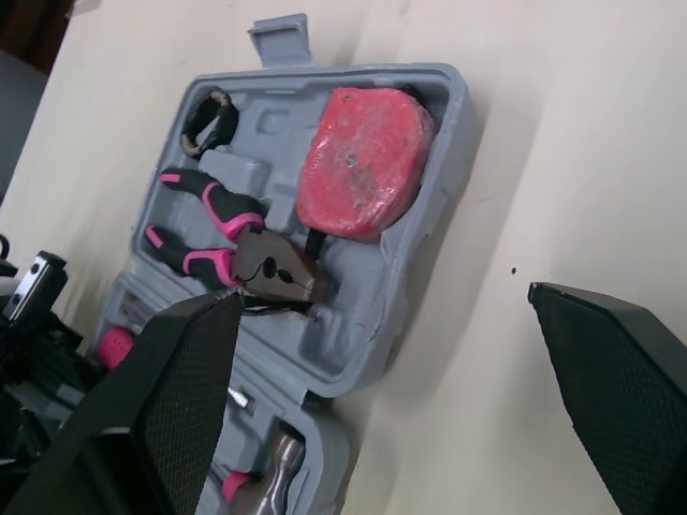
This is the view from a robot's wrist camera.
From the camera, how far is the pliers at (x=281, y=268)?
Answer: About 17.4 centimetres.
For point (x=268, y=174) and point (x=476, y=248), which is farther from the camera?
Answer: Point (x=268, y=174).
Looking at this photo, what's the depth of point (x=305, y=498)?
Answer: About 14.1 centimetres.
From this vantage point, how far off is point (x=157, y=337)?
Answer: About 7.0 centimetres.
distance camera point (x=208, y=261)
Answer: About 20.3 centimetres.
